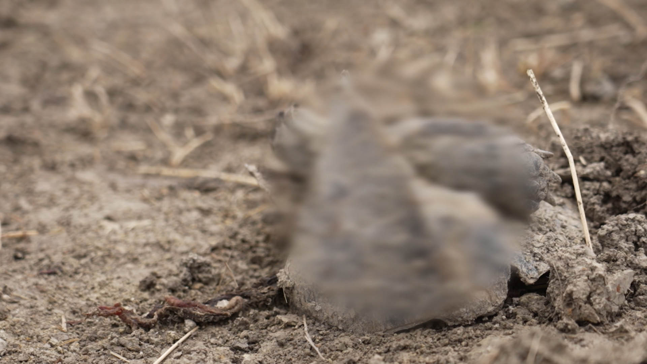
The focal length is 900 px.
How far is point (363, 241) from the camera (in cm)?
37.3
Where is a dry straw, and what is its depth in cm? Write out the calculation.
Pixel: (567, 156)
Opposite edges: (531, 69), (592, 252)
Span in pixels = sqrt((592 - 531)^2 + (252 - 69)^2) = 193 px
Actual span: about 9.3 cm
Depth = focal length * actual span / span in pixels = 900 * 9.3 / 193 = 43.4 cm
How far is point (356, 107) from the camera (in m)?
0.383
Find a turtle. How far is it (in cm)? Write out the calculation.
Pixel: (404, 215)
Opposite edges: (293, 217), (551, 200)
Span in pixels = sqrt((551 - 293)^2 + (217 - 200)^2) = 259 px
Actual span: about 10.9 cm
Depth = focal length * actual span / span in pixels = 900 * 10.9 / 259 = 37.9 cm
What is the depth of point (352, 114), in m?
0.382
